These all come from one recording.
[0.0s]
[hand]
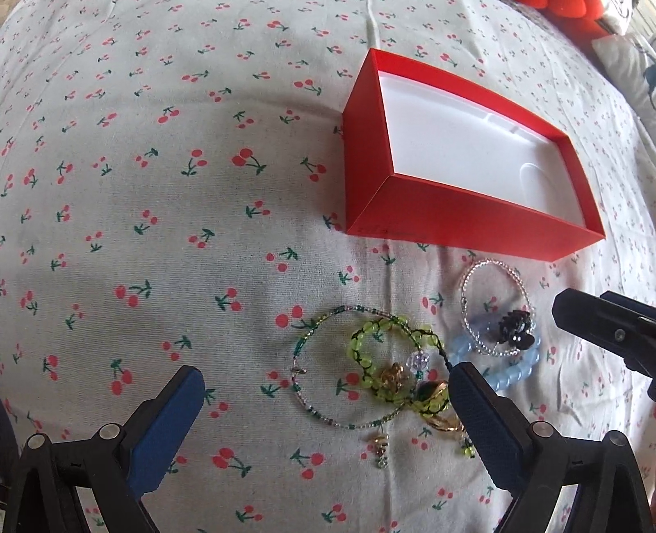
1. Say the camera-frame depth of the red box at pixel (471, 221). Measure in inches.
5.5
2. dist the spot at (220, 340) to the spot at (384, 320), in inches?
3.2
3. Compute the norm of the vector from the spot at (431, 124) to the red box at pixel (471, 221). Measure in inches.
2.4
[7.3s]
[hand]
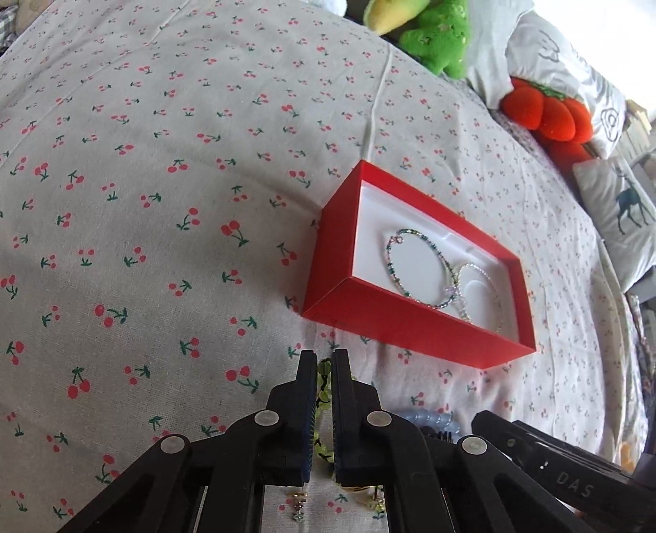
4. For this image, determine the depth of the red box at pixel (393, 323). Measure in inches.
6.9
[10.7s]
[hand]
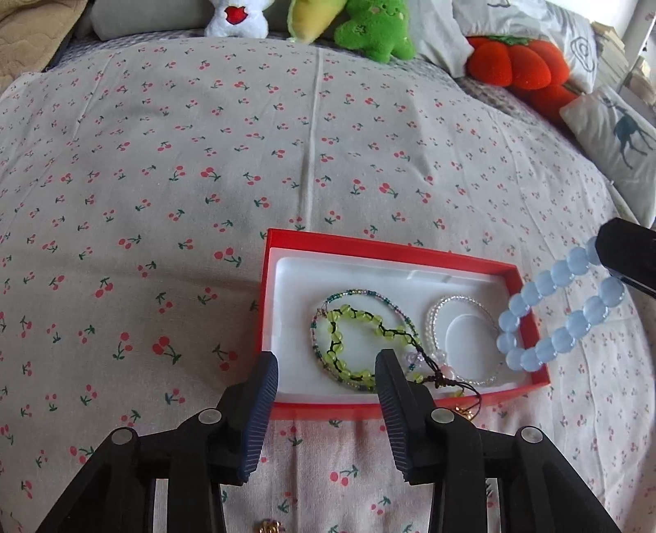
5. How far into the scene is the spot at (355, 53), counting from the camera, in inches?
18.4
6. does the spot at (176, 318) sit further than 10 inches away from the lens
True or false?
False
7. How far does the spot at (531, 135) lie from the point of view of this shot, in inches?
16.5
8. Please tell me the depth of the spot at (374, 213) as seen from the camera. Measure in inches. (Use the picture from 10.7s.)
9.9
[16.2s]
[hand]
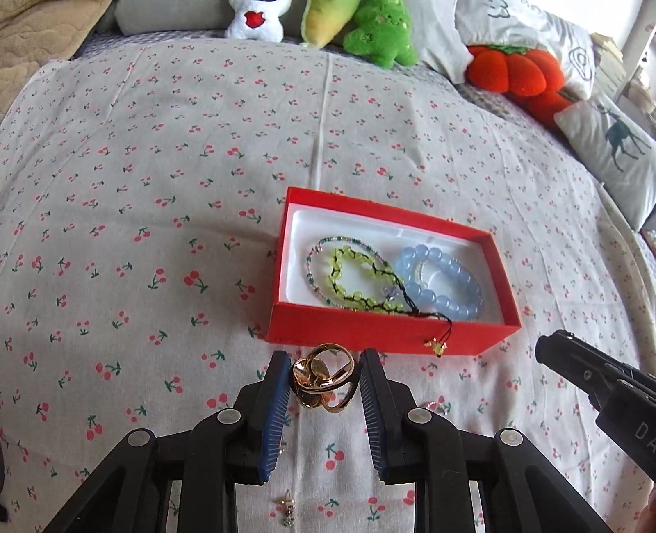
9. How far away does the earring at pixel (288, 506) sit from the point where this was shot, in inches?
5.5
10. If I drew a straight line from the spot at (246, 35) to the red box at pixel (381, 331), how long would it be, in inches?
23.4
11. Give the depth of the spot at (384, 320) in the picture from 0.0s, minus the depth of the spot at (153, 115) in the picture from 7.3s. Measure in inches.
-1.6
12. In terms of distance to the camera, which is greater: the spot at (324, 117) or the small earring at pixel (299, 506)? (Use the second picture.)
spot at (324, 117)
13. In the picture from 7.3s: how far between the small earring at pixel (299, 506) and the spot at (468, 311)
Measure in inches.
6.9
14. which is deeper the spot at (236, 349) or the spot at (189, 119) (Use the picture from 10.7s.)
spot at (189, 119)
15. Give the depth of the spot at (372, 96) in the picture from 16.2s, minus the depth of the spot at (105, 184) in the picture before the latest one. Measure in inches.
6.6
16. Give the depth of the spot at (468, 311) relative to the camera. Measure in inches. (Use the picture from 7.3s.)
8.2
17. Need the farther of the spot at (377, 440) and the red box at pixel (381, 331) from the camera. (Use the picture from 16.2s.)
red box at pixel (381, 331)
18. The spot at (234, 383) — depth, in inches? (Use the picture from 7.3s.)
5.8
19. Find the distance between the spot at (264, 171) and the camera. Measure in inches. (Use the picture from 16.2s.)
10.8
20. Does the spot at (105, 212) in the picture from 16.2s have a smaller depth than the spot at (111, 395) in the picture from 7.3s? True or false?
False
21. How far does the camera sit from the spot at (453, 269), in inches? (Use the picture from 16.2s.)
8.9
